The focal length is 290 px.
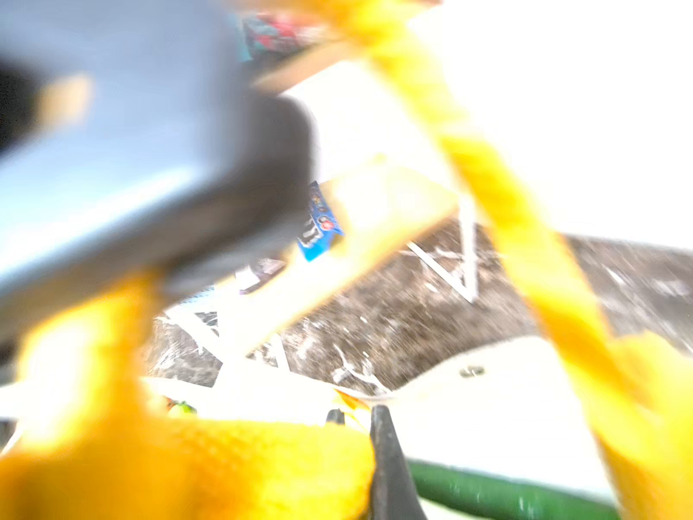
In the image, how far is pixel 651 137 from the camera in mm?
311

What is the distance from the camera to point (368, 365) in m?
0.401

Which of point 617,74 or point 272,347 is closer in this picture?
point 617,74

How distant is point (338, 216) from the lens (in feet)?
1.222

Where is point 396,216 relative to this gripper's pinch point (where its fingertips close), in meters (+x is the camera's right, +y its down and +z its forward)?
(0.055, -0.096, 0.235)

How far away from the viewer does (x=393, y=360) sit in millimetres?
392

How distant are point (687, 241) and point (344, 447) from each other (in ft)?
1.707

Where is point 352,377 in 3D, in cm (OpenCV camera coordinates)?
(0.9, 15.1, 39.9)

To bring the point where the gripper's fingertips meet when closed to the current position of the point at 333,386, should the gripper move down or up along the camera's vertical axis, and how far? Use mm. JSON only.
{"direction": "down", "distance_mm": 111}

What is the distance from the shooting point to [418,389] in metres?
0.349

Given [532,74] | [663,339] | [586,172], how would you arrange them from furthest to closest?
[586,172] → [532,74] → [663,339]

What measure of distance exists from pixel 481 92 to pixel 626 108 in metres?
0.160

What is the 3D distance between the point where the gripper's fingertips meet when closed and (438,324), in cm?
33.5

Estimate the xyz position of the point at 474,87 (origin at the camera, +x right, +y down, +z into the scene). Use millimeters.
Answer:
(176, -220, 385)

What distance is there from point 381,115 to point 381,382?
0.406 m

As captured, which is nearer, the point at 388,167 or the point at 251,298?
the point at 251,298

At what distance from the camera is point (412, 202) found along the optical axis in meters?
0.335

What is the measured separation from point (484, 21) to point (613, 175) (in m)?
0.244

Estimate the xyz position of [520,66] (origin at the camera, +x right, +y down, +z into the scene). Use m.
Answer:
(0.212, -0.220, 0.341)

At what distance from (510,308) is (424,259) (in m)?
0.155

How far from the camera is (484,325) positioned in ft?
1.237

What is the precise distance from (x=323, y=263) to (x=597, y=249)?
0.380 metres

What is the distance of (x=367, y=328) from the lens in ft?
1.454

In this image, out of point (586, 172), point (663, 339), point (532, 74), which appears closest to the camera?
point (663, 339)

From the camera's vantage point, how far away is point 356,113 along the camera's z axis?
53.0 centimetres

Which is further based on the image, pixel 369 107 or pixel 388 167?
pixel 369 107

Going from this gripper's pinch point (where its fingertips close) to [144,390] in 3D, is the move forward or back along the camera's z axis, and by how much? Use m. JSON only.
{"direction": "back", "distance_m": 0.048}
